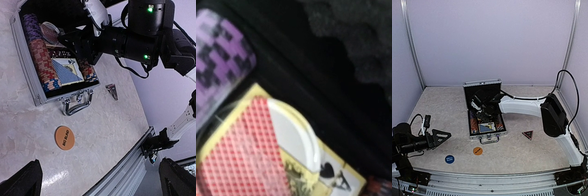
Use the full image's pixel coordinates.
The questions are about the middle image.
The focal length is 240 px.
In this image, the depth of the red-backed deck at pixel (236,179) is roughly 10.3 cm.
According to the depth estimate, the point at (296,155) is 11.4 cm from the camera.
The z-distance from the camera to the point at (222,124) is 10.3 cm.
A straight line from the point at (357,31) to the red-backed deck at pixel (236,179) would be 8.5 cm long.
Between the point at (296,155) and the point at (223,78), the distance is 5.1 cm.
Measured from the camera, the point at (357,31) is 9.8 cm away.
